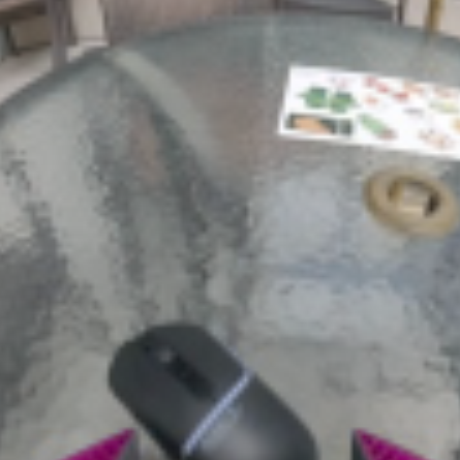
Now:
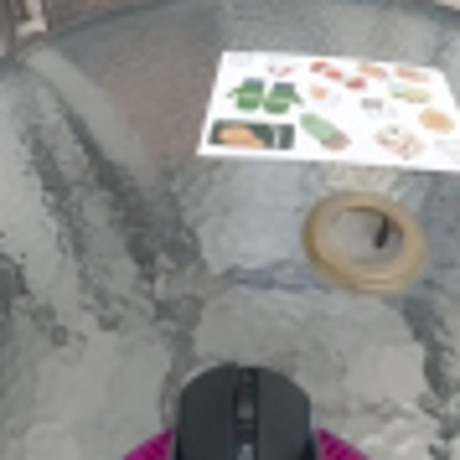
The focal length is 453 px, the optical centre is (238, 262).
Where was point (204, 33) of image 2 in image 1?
[272, 51]
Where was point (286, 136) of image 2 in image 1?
[347, 129]
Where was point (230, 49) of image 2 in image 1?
[296, 64]
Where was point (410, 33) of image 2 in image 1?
[444, 63]
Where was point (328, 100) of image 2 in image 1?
[379, 106]
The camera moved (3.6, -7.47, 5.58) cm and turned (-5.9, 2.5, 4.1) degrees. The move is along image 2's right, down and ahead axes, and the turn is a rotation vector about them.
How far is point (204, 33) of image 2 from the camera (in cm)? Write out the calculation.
Same point in image 1: (272, 51)
Lens distortion: too large to triangulate
Depth by eye ≈ 43.8 cm
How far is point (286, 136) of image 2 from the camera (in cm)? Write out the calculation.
Same point in image 1: (347, 129)
Lens distortion: too large to triangulate
Depth by eye ≈ 32.8 cm
